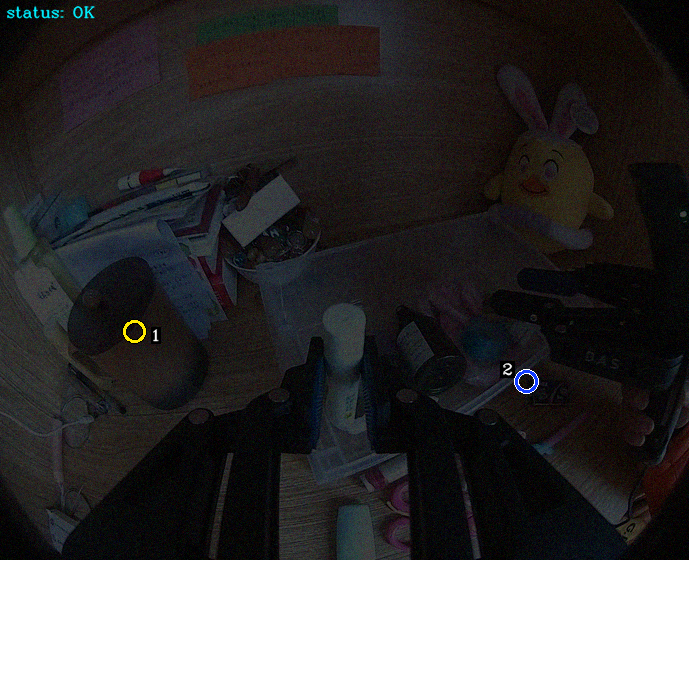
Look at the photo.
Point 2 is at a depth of 193mm.
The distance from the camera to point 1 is 127mm.
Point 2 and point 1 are 320mm apart.
